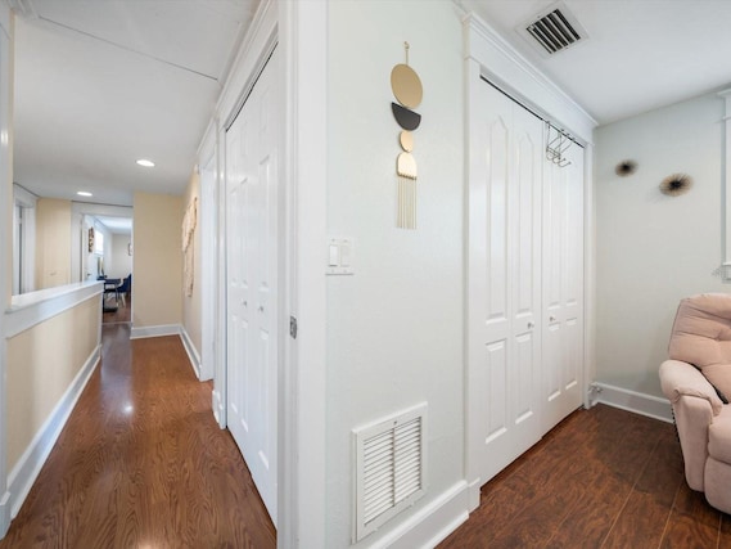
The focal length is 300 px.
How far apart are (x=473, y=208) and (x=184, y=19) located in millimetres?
1660

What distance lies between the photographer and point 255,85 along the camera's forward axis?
1.57 metres

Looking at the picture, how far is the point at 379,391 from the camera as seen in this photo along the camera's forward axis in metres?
1.11

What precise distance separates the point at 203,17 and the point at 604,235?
10.5ft

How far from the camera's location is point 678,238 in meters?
2.36

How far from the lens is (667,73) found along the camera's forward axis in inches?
78.4

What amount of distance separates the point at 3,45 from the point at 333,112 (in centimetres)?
153

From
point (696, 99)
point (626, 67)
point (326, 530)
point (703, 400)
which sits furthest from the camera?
point (696, 99)

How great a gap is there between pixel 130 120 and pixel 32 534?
8.77 ft

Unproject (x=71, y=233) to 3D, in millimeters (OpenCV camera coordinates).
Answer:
(-5379, -747, 5236)

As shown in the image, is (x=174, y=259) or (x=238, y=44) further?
(x=174, y=259)

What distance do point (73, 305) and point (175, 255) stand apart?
263 centimetres

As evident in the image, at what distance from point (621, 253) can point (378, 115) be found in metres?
2.56

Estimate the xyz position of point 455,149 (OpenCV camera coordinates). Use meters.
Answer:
(0.40, -0.57, 1.40)

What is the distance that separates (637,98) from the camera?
7.42 ft

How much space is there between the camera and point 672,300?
2.39m

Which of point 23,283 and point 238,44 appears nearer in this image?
point 238,44

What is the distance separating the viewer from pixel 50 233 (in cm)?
507

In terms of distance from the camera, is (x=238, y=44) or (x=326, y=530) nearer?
(x=326, y=530)

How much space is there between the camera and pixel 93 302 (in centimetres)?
331

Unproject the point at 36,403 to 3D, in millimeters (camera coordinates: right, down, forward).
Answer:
(-1964, 766, 1700)

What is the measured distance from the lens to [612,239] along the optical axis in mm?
2634

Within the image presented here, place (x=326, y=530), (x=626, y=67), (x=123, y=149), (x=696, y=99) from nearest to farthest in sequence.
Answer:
(x=326, y=530)
(x=626, y=67)
(x=696, y=99)
(x=123, y=149)
